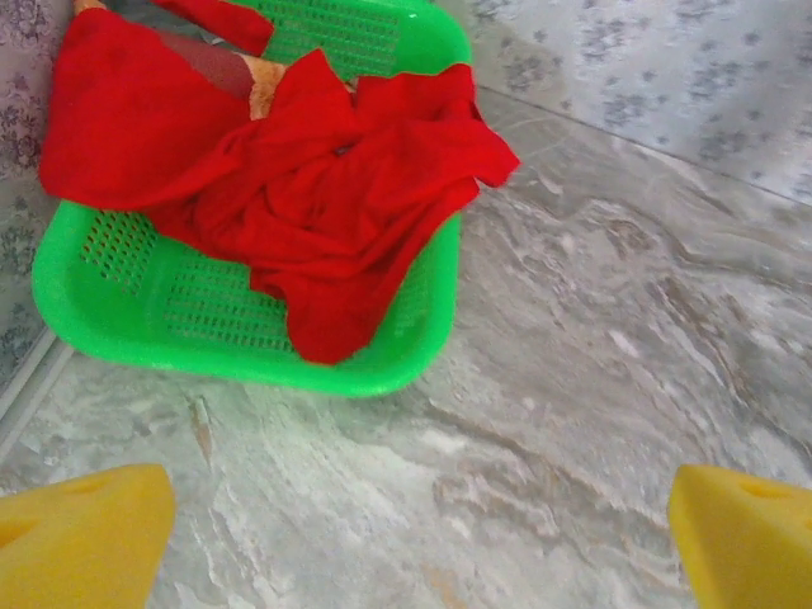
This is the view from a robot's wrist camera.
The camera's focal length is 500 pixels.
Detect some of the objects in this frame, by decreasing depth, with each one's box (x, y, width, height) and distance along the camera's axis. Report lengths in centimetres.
1. red cloth: [41, 9, 478, 354], 41.8 cm
2. green plastic basket: [33, 0, 438, 396], 35.1 cm

